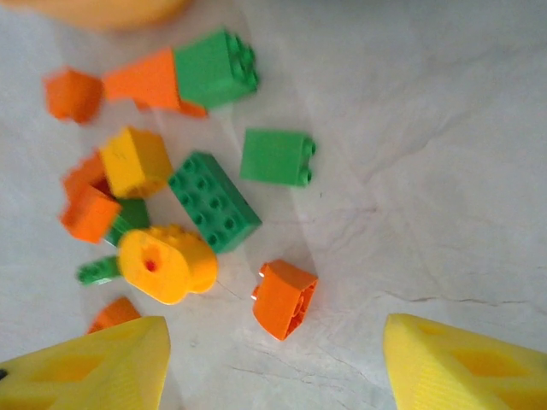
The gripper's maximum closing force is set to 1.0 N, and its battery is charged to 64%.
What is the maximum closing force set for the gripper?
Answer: The gripper's maximum closing force is set to 1.0 N.
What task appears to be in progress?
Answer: Picking up toy bricks
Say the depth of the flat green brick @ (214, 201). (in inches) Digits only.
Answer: 8.3
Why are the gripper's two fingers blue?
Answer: The gripper's two fingers are not blue; they are yellow.
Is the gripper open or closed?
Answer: Open
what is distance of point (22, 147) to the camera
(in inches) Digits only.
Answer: 13.1
